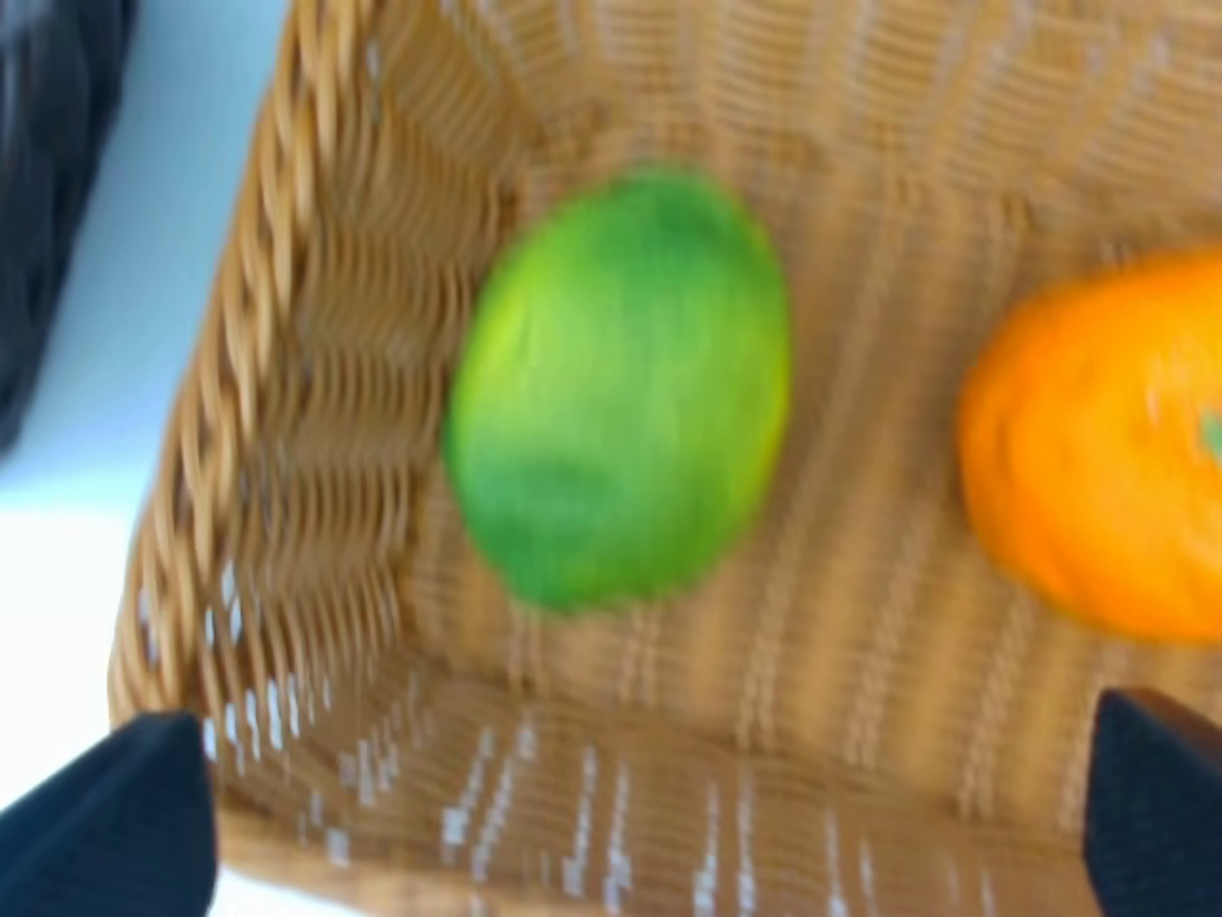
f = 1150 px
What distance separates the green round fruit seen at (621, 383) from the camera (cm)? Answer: 19.2 centimetres.
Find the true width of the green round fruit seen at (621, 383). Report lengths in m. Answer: 0.061 metres.
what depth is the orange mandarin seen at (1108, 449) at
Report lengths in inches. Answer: 7.5 inches.
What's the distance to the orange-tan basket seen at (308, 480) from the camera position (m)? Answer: 0.208 metres.
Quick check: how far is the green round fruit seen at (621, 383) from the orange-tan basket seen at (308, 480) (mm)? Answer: 61 millimetres.
